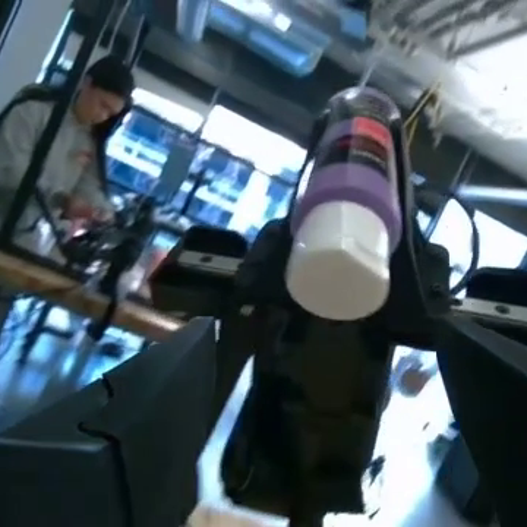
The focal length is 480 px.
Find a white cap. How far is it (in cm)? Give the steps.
Location: (340, 256)
Edge pixels: (335, 319), (340, 201)
Size in pixels = sqrt((340 - 335)**2 + (319 - 201)**2) = 118 px
Actual size ~ 3.4 cm
Distance = focal length * actual size / size in pixels = 480 * 3.4 / 118 = 13.8 cm
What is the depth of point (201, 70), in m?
4.189
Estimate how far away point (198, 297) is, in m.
0.223
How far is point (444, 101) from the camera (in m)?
4.189
